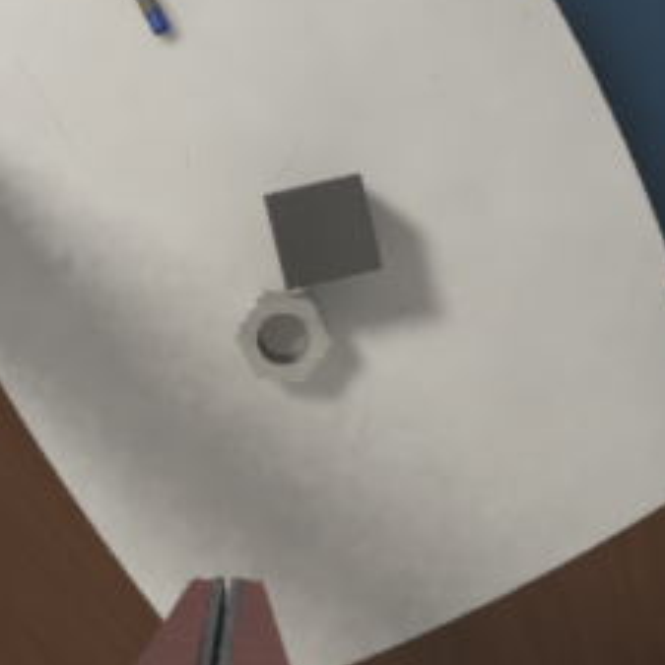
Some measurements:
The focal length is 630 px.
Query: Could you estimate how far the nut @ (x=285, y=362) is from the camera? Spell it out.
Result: twenty-nine centimetres
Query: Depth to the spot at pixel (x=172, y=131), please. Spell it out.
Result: twenty-eight centimetres
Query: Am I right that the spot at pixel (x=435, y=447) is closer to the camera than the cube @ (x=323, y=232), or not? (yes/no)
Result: no
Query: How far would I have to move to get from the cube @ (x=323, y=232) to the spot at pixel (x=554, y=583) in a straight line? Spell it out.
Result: twenty-five centimetres
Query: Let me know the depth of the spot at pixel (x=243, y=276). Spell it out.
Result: thirty centimetres
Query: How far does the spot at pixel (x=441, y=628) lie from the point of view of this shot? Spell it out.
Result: thirty-five centimetres
